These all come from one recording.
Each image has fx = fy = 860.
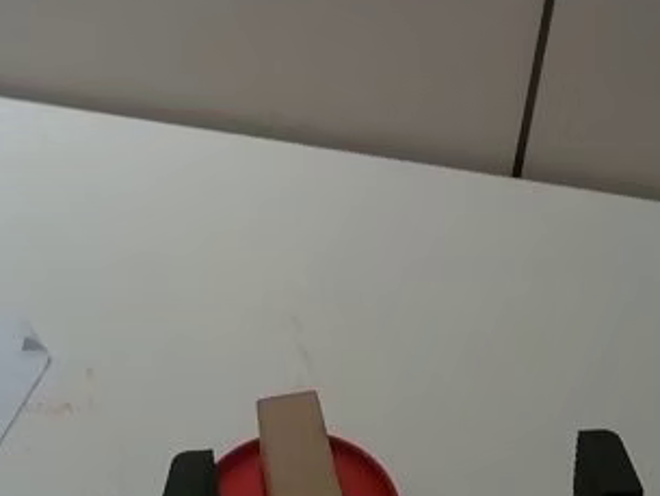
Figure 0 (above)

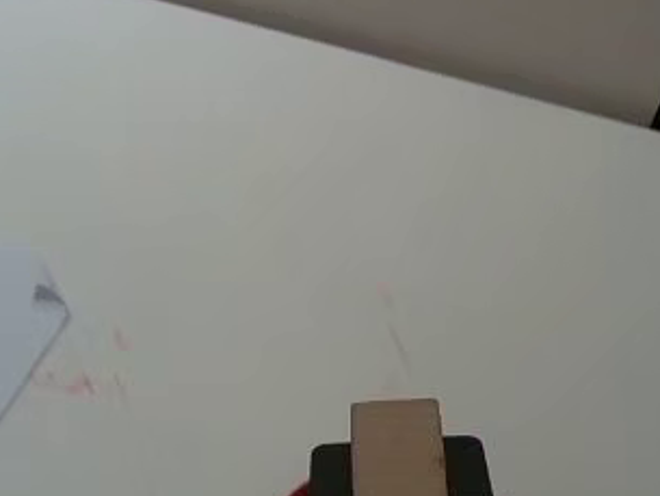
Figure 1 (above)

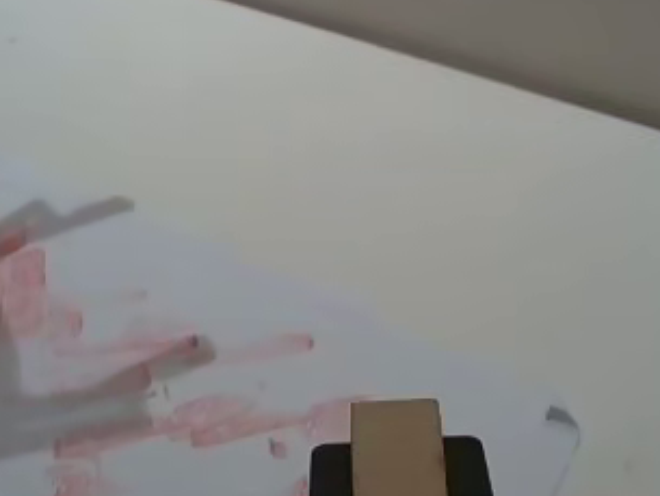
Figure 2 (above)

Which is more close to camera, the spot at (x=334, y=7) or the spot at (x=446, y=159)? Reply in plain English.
Closer: the spot at (x=446, y=159)
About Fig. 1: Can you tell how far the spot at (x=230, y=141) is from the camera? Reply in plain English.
I'd estimate 30.4 centimetres.
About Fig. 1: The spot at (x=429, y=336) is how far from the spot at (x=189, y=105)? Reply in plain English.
Somewhere around 12.8 centimetres.
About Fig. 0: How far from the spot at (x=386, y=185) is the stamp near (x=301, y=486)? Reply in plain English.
Best guess: 20.0 centimetres.
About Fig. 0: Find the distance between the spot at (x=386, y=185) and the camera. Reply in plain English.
40.2 centimetres.
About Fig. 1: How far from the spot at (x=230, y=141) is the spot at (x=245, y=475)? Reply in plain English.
Around 12.9 centimetres, point to point.
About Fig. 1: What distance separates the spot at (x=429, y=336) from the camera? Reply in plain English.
The depth is 25.6 centimetres.
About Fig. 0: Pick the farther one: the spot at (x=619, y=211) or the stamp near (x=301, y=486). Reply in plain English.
Looks like the spot at (x=619, y=211).
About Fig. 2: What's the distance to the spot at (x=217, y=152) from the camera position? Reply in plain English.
The camera is 36.4 centimetres from the spot at (x=217, y=152).
